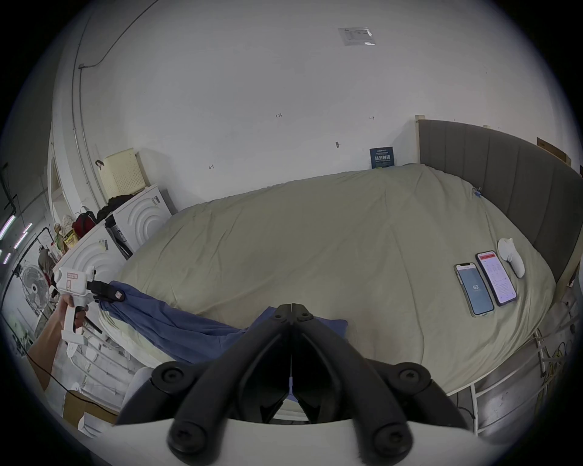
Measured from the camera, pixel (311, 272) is 42.1 cm away.
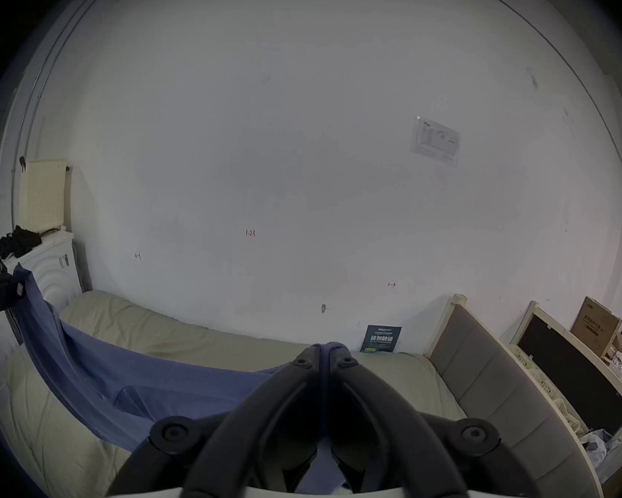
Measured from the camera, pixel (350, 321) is 89.9 cm away.
